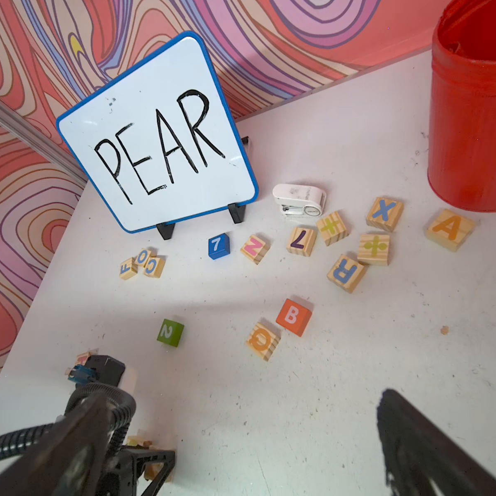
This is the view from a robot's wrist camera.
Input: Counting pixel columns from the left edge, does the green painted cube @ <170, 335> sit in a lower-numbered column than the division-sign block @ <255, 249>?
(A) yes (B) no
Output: (A)
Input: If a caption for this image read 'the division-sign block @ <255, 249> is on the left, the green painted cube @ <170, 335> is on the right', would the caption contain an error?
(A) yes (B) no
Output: (A)
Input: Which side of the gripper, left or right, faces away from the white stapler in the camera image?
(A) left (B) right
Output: (A)
